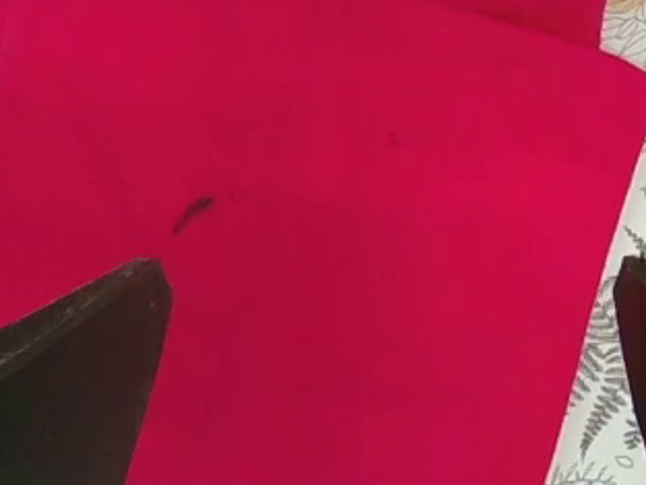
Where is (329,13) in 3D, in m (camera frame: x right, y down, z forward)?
(0.002, -0.081, 0.284)

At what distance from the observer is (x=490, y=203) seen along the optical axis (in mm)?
307

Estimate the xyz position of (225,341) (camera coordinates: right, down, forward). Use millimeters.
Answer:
(-35, 36, 307)

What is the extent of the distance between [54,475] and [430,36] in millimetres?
221

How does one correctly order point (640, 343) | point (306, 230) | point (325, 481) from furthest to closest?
point (325, 481) → point (306, 230) → point (640, 343)

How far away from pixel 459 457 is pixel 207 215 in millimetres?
143

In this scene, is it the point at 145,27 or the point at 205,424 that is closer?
the point at 145,27

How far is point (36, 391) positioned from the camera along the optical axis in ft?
0.331

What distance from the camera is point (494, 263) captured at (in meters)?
0.315

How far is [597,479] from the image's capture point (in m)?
0.355

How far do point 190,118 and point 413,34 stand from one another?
0.085 m

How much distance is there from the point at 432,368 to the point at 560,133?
0.105 metres

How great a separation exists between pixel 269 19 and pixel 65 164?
8.5cm

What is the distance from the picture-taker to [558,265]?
1.050ft

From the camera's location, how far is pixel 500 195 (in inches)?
12.07

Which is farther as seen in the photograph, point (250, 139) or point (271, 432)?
point (271, 432)

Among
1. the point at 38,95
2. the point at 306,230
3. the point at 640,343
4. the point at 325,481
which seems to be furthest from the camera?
the point at 325,481

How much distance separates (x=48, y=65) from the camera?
273 mm

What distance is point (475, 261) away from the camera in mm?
313

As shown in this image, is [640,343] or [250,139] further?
[250,139]

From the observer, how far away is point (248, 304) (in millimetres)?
304

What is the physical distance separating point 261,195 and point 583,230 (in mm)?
129

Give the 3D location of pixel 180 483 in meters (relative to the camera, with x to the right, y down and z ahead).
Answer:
(-0.053, 0.090, 0.319)
